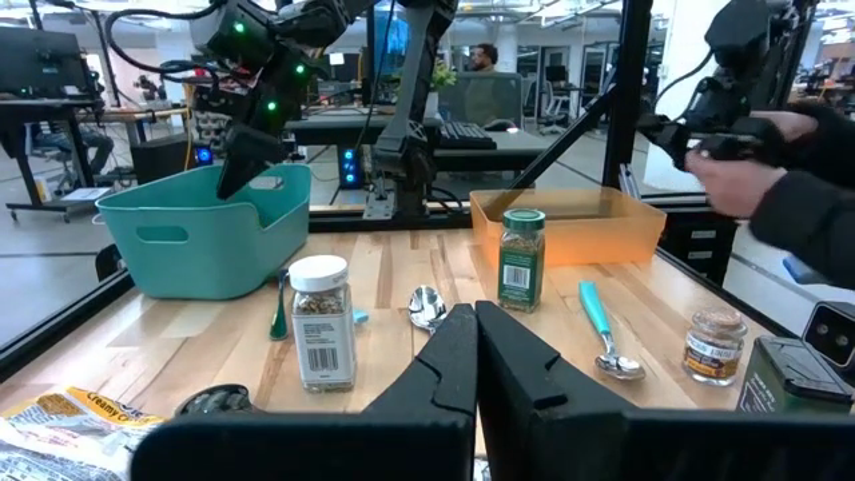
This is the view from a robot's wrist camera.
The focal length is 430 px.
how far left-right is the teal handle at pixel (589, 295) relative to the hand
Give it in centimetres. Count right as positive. +16.5
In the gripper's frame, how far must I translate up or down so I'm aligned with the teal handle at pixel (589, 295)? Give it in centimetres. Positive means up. -16.3
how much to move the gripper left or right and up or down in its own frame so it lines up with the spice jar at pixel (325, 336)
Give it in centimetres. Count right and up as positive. [-9.4, -12.9]
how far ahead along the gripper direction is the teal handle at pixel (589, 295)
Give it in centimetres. 33.9
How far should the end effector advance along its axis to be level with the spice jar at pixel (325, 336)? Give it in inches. 7.8
